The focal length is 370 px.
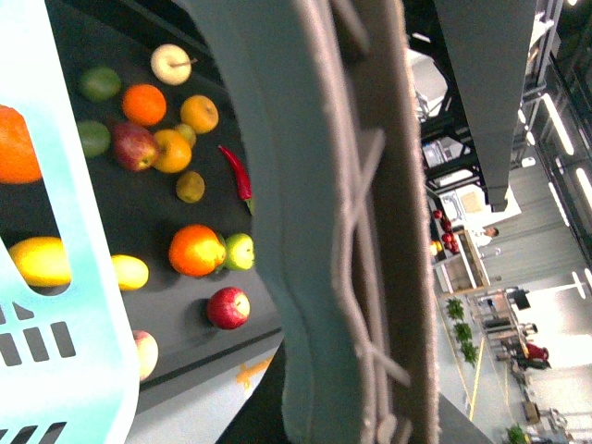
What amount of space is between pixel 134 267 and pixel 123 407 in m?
0.340

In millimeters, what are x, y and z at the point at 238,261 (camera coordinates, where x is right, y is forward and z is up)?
(-114, 741, -72)

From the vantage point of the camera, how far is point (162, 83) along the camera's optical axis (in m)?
0.764

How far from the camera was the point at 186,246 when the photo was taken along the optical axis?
61.5 cm

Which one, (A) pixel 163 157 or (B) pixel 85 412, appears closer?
(B) pixel 85 412

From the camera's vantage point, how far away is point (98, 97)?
58.9 cm

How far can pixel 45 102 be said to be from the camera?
0.604ft

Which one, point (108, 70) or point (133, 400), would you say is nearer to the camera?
point (133, 400)

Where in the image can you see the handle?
[325,231]

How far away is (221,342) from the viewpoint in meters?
0.690

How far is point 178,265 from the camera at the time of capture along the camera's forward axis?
621 millimetres

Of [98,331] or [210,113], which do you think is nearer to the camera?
[98,331]

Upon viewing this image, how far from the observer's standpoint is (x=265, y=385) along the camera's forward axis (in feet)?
0.225

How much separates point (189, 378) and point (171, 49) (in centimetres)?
61.4

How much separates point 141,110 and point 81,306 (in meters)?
0.504

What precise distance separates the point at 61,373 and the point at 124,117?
53.2 centimetres

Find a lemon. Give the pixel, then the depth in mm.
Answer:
[129,272], 510 mm

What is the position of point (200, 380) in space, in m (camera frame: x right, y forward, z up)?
(-0.154, 0.594, -0.251)

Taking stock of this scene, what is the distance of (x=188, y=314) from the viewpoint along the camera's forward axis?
0.643m
